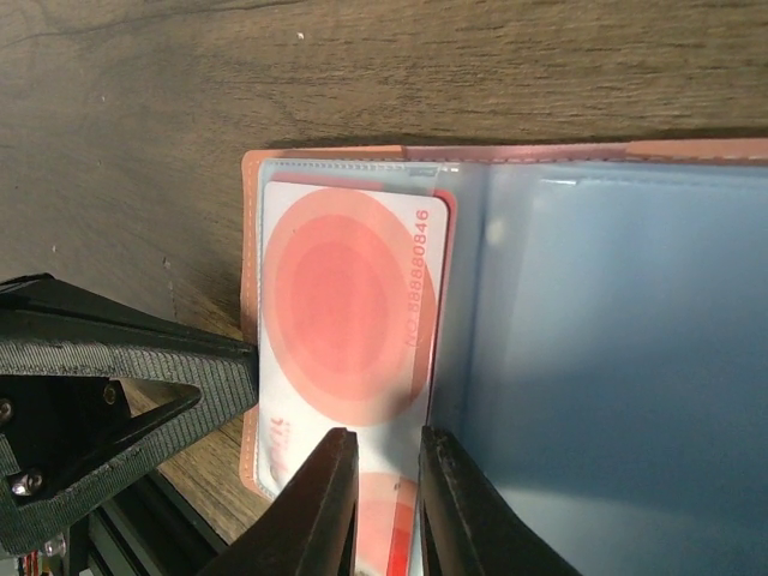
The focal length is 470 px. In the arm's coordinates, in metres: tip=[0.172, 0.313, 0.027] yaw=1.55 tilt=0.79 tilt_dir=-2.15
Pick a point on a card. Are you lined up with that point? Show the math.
Card: at (353, 258)
Where the gripper would land if lowered straight down: (400, 451)
Offset right in the picture ≈ -0.012 m
Offset up in the picture ≈ 0.041 m
Picture right, in the arm's axes = (cos(yaw), sin(yaw)) = (cos(1.55), sin(1.55)) = (0.021, 1.000)
Picture up, in the arm's axes = (-sin(yaw), cos(yaw)) = (-1.000, 0.021)
Move = offset right · picture right + offset up · picture up = -0.012 · (0.021, 1.000) + 0.041 · (-1.000, 0.021) = (-0.041, -0.011) m
Target = tip + move = (0.172, 0.313) + (-0.041, -0.011) = (0.131, 0.302) m
Distance to move = √((-0.041)² + (-0.011)²) = 0.042 m
Lined up (within 0.02 m)? 0.042 ≥ 0.02, so no
